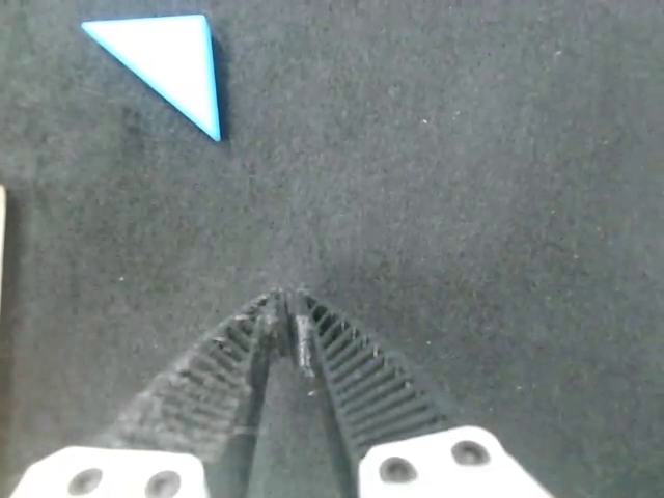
Guess how far the surface at (315, 225) is from the lens. Tell me briefly.
Estimated at 14.4 cm.

Could you estimate how far the blue triangle seen at (167, 57) is from the camera? Tell me briefly.
Estimated at 13.5 cm.

how far away is the surface at (188, 135) from the camera in this shot
Tell me briefly.
Close to 14.2 cm.

Depth to the surface at (83, 196), please. Tell me briefly.
Somewhere near 13.9 cm.

Camera distance of the surface at (202, 21)? Answer in a sentence.
I'd say 13.6 cm.

What's the depth to the surface at (175, 103)? Tell me briefly.
Looks like 13.7 cm.

